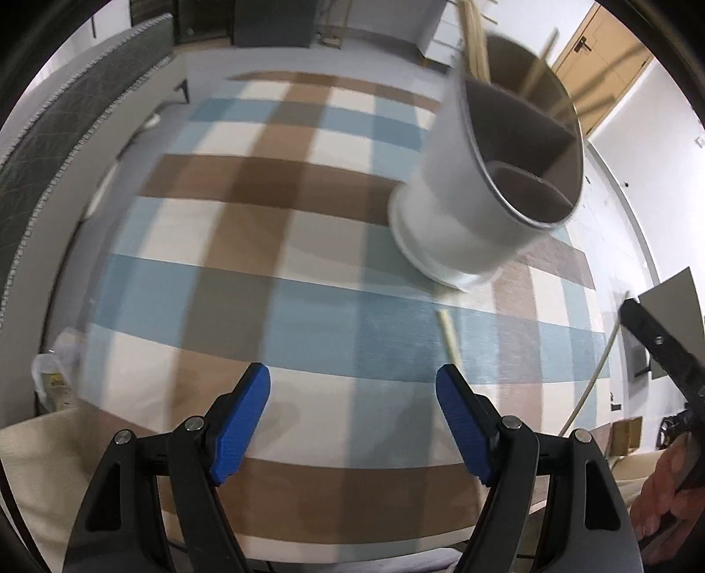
How far from the spot at pixel column 270, row 357 is the spot at pixel column 397, row 386 in inches? Number only. 3.5
Please compare the spot at pixel column 397, row 386 and the spot at pixel column 234, row 149 and say which is nearer to the camera. spot at pixel column 397, row 386
What's the camera-distance offset of the spot at pixel column 366, row 89 beyond the spot at pixel column 270, row 143 in inches? Number only. 3.1
Between the spot at pixel column 270, row 143 and the spot at pixel column 493, row 95, how far is it in inches? Number only. 8.6
Quick sanity check: the spot at pixel column 493, row 95 more than 2 inches out from the camera? yes
Tell me the distance from the viewpoint to the spot at pixel column 270, row 357. Report lengths in inches. Number only. 6.8
